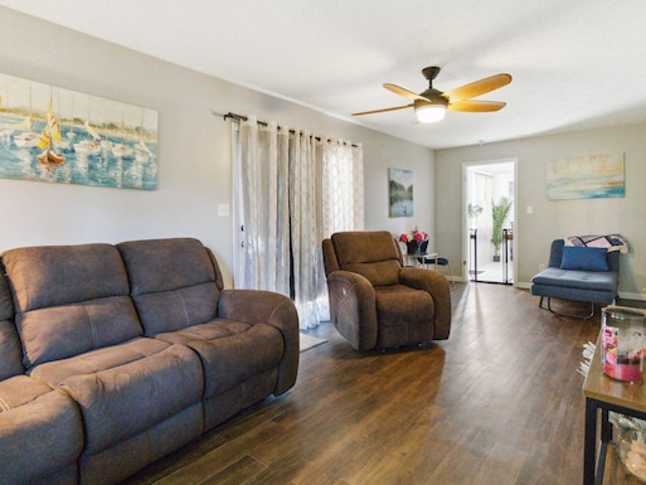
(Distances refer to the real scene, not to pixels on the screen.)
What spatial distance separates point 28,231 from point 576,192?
6611mm

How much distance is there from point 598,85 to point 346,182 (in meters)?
2.66

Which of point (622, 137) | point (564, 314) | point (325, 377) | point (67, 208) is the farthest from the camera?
point (622, 137)

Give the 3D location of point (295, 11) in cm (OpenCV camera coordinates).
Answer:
(-17, -142, 220)

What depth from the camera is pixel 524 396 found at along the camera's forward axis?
97.1 inches

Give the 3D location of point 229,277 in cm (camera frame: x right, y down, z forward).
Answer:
(-85, 32, 328)

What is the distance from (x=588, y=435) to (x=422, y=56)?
8.62ft

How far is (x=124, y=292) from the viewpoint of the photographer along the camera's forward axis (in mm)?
2262

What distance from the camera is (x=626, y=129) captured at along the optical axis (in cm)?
525

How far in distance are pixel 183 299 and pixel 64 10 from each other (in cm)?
193

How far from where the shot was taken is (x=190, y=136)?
299cm

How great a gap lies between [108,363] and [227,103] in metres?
2.39

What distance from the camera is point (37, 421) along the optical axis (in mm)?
1262

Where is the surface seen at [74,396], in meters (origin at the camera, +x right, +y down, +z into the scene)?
(-0.99, 0.61, 1.42)

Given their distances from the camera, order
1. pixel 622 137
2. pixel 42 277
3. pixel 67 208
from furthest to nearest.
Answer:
1. pixel 622 137
2. pixel 67 208
3. pixel 42 277

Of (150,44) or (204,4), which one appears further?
(150,44)

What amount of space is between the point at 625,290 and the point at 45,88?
273 inches

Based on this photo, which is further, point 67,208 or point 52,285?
point 67,208

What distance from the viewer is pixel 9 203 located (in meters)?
2.06

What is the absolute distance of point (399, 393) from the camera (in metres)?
2.49

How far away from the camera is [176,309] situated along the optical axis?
2416 mm

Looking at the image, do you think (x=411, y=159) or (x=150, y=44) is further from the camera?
(x=411, y=159)

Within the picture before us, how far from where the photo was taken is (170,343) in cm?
205
